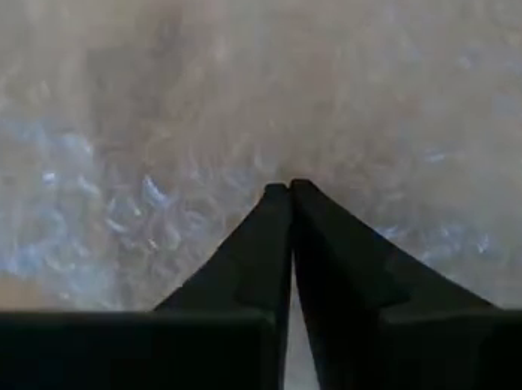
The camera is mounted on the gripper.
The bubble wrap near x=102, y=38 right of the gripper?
no
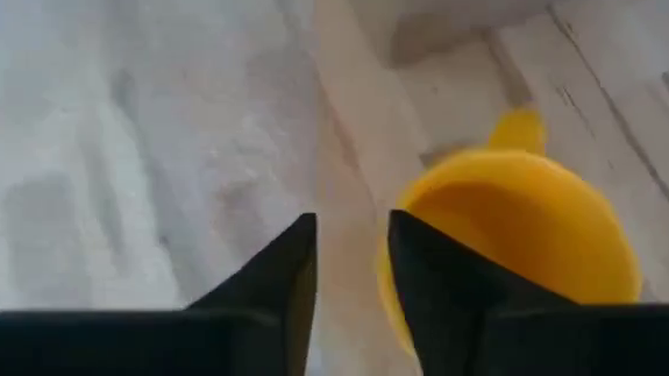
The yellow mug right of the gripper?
yes
